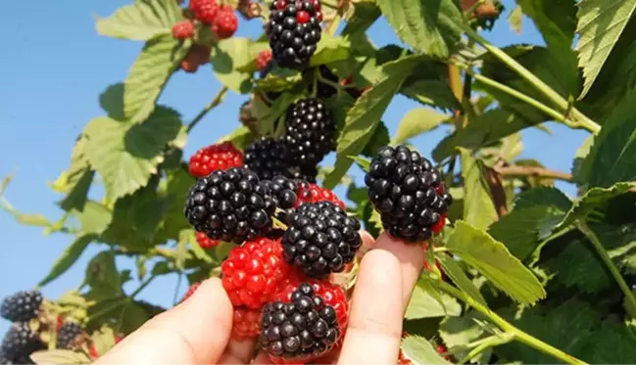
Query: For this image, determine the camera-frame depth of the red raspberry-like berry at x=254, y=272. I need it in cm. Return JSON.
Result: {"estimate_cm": 37.2}
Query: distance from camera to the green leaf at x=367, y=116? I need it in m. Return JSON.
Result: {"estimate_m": 0.455}
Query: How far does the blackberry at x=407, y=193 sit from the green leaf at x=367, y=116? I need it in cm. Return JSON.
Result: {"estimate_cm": 9.2}
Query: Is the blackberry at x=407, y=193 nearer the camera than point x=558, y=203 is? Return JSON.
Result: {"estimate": true}
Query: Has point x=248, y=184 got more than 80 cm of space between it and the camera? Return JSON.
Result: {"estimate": false}
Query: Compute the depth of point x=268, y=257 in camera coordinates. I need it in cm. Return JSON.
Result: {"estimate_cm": 37.4}
